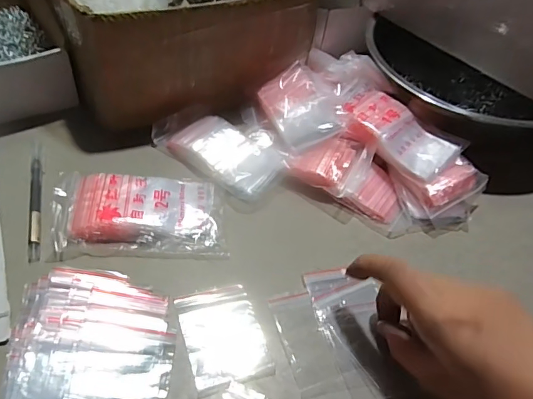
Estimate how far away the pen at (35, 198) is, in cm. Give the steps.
Edges: (37, 147), (33, 262)
True span parallel to the image plane ≈ 10.6 cm
Span in pixels = √((37 − 33)² + (262 − 147)²) = 115 px
Focal length ≈ 430 px
Distance = focal length × true span ÷ span in pixels = 430 × 10.6 ÷ 115 = 39.6 cm
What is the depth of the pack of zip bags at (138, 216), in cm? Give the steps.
Edges: (51, 216), (221, 214)
True span parallel to the image plane ≈ 15.1 cm
Span in pixels = √((221 − 51)² + (216 − 214)²) = 170 px
Distance = focal length × true span ÷ span in pixels = 430 × 15.1 ÷ 170 = 38.2 cm
